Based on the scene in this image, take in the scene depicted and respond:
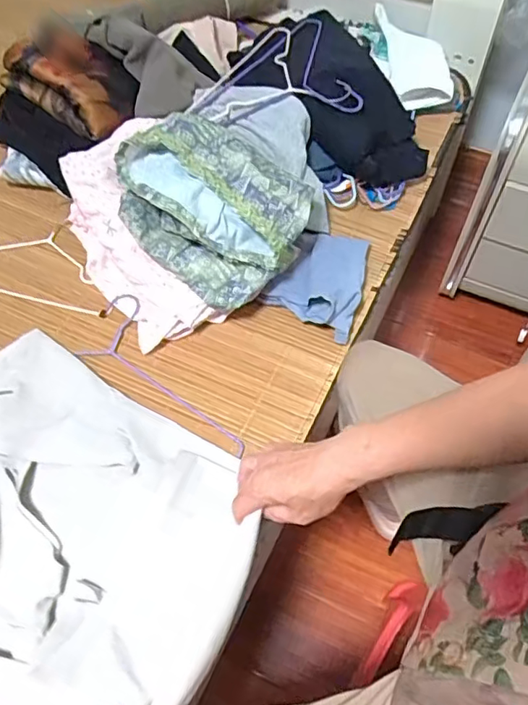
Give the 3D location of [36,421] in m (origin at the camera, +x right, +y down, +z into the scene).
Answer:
(-0.272, 0.083, 0.665)

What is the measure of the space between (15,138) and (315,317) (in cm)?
58.1

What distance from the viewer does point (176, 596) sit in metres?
0.54

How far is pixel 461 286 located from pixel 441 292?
1.96 inches

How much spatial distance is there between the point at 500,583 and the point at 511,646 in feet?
0.12

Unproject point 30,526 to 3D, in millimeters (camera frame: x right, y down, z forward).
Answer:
(-253, 188, 600)

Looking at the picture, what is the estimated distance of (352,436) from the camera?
1.560 feet

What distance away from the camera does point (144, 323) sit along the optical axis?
2.408 feet

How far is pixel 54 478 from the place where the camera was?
2.075 ft

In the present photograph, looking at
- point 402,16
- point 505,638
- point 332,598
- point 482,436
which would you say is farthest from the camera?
point 402,16

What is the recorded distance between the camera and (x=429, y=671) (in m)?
0.30

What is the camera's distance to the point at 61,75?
2.628 ft

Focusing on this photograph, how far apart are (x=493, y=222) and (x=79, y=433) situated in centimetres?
79.2

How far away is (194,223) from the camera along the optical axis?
653 millimetres

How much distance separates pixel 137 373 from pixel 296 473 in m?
0.30

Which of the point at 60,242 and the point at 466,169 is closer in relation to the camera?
the point at 60,242

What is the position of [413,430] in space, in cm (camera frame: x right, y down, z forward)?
(11.8, 6.1, 43.7)

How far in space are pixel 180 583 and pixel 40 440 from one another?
244 mm

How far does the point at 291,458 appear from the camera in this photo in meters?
0.51

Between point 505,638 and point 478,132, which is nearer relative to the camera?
point 505,638

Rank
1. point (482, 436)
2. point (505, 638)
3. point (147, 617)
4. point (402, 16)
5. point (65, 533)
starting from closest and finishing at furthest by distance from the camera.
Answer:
point (505, 638), point (482, 436), point (147, 617), point (65, 533), point (402, 16)

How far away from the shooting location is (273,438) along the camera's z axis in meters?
0.66

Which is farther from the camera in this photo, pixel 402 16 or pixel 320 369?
pixel 402 16
